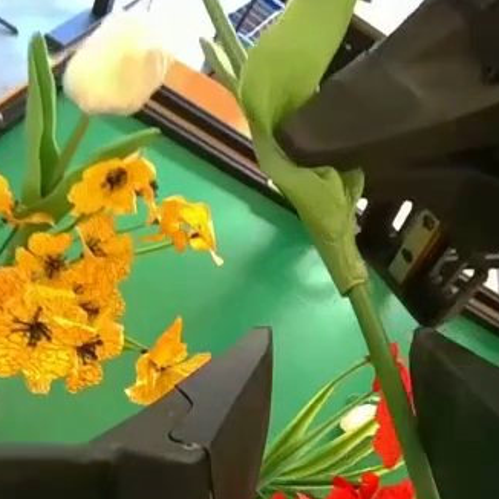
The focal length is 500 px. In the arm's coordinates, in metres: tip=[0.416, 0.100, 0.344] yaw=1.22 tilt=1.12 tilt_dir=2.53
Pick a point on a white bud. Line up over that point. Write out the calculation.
White bud: pixel (117, 60)
Spot straight below the gripper: below the image
Gap right in the image ≈ -0.066 m
Gap up in the image ≈ 0.121 m
Image right, in the arm's axes = (cos(yaw), sin(yaw)) = (cos(1.22), sin(1.22)) = (0.344, 0.939)
Image up, in the arm's axes = (-sin(yaw), cos(yaw)) = (-0.939, 0.344)
Move = gap right × image right + gap up × image up = -0.066 × (0.344, 0.939) + 0.121 × (-0.939, 0.344) = (-0.136, -0.020) m
Goal = tip + move = (0.416, 0.100) + (-0.136, -0.020) = (0.280, 0.080) m
Distance to move = √((-0.136)² + (-0.020)²) = 0.137 m
Lined up already (within 0.02 m)? 0.137 ≥ 0.02, so no
